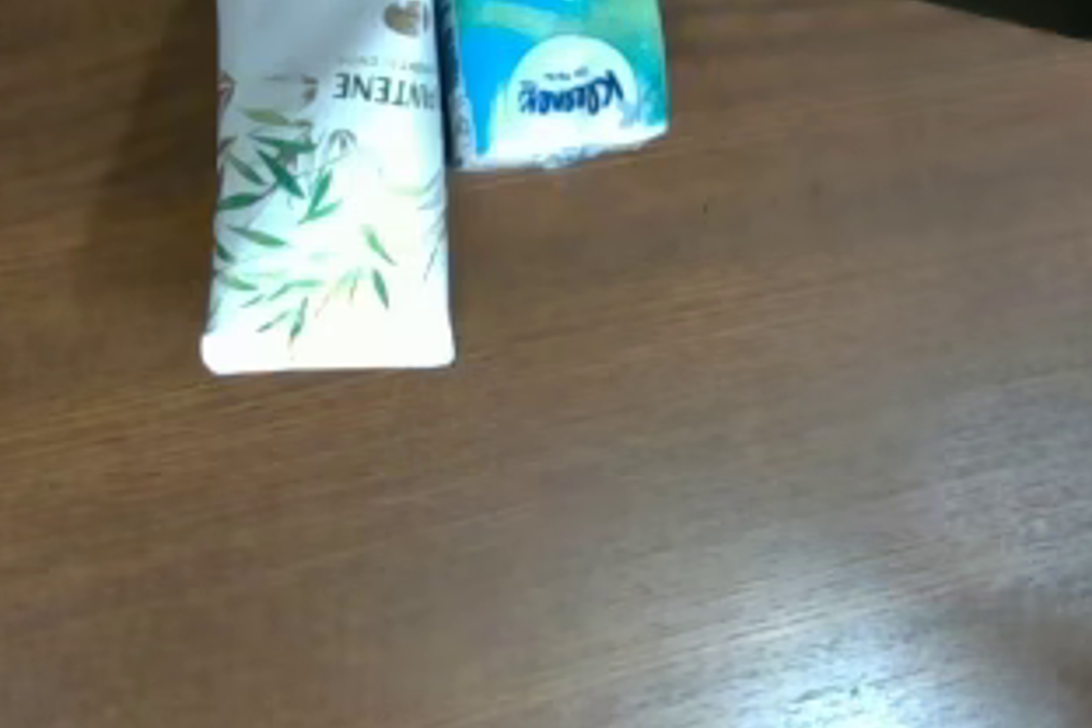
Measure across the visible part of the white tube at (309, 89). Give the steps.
Physical span ≈ 5.3 cm
Endpoints: (222, 89), (439, 89)
Span in pixels = 439 - 222 = 217 px
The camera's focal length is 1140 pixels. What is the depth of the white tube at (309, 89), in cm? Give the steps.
Distance from the camera = focal length · physical span / span in pixels = 1140 · 5.3 / 217 = 27.8 cm
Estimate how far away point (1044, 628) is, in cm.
36.8
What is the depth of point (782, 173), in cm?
33.1
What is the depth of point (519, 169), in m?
0.314
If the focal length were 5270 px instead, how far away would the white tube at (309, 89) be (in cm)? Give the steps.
Distance from the camera = focal length · physical span / span in pixels = 5270 · 5.3 / 217 = 128.7 cm
